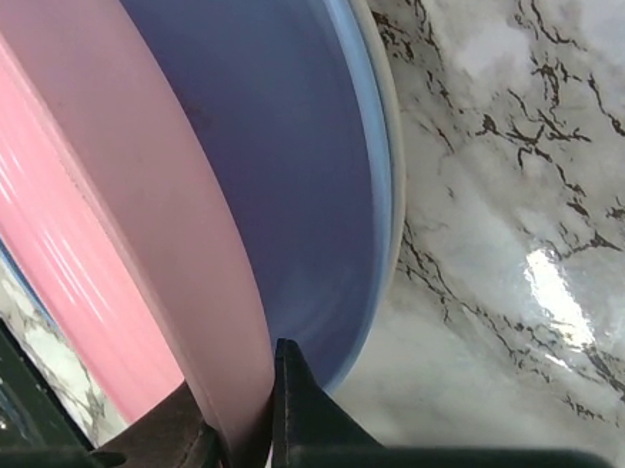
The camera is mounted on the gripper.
### Along the gripper's pointing direction, how far is the fingertip plane from the blue plate @ (244, 16)?
8.5 cm

### Within 3 cm, is the end effector aimed at the blue plate @ (244, 16)?
No

